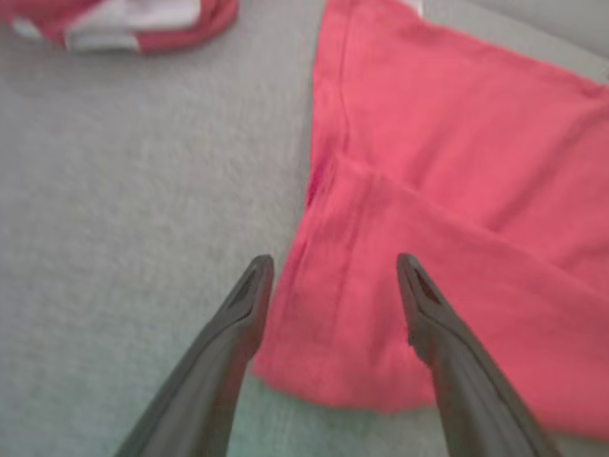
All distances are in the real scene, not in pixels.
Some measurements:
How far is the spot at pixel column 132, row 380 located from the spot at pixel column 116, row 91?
Approx. 12.8 centimeters
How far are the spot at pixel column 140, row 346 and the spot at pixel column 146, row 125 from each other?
Approx. 9.5 centimeters
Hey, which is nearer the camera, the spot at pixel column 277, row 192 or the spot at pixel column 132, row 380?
The spot at pixel column 132, row 380
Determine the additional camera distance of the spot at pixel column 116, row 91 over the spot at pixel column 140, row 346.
Approx. 4.8 centimeters
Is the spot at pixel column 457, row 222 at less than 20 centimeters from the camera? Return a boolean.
True
